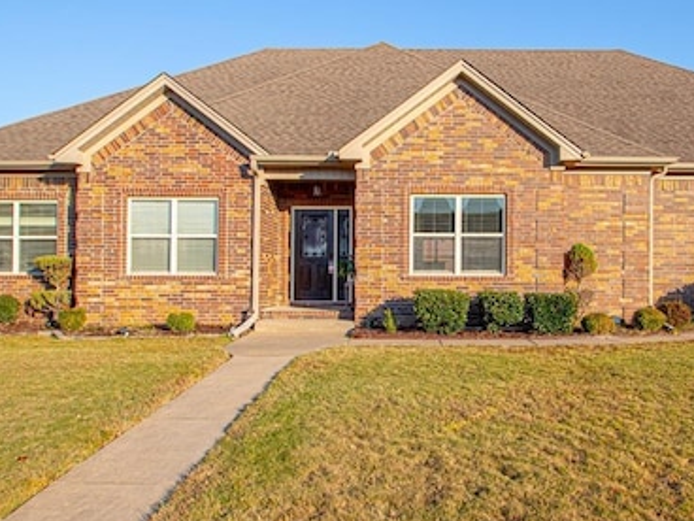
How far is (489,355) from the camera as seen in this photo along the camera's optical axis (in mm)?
10611

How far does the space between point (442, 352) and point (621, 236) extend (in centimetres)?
528

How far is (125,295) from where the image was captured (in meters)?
14.9

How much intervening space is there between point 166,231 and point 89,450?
8.85m

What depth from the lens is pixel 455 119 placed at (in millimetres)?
13550

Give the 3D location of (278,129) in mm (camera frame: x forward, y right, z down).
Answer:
(15397, -1491, -2946)

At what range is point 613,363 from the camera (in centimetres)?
960

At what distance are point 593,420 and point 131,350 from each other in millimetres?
8250

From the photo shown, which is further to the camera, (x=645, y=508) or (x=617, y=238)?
(x=617, y=238)

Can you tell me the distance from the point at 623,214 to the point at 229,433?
32.9 feet

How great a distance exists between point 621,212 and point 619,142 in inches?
61.0

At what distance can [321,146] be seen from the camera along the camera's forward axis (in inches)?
568

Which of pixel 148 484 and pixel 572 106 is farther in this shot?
pixel 572 106

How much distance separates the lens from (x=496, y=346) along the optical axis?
11.7m

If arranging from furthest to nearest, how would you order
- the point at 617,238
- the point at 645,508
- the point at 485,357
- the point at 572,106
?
1. the point at 572,106
2. the point at 617,238
3. the point at 485,357
4. the point at 645,508

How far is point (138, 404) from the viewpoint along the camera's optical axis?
796 centimetres

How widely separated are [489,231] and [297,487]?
9399 mm

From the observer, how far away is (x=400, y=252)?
13.7m

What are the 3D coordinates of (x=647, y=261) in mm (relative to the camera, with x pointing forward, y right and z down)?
(13676, 6437, 23)

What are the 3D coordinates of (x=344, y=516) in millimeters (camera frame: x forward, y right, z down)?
(4580, -4, 1704)

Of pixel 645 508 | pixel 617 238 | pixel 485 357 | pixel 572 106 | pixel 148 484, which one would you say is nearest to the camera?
pixel 645 508

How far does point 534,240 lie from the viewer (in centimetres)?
1339

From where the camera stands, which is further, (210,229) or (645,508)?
(210,229)
